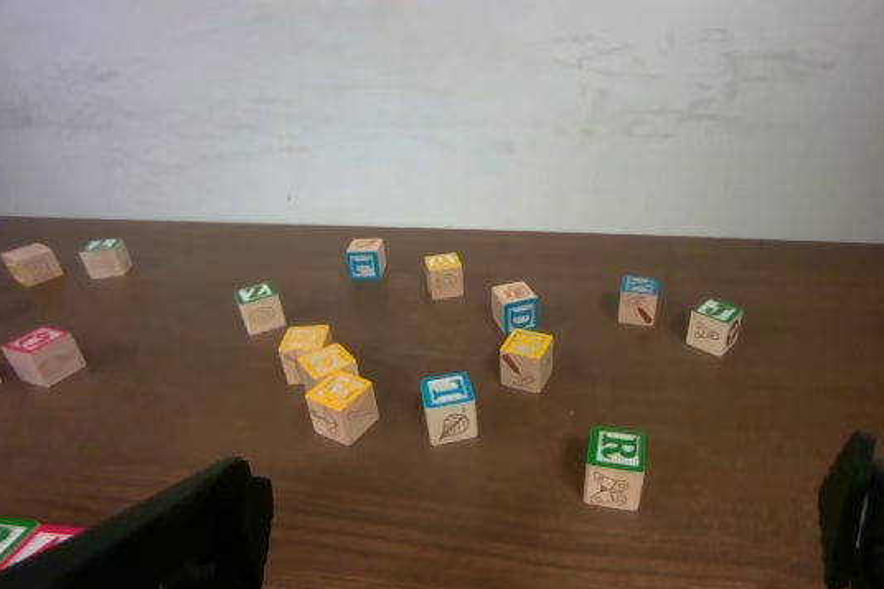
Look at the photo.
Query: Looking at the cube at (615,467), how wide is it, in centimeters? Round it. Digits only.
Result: 3
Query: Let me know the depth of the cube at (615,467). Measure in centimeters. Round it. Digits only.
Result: 28
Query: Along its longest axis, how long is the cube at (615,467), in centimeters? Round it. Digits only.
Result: 4
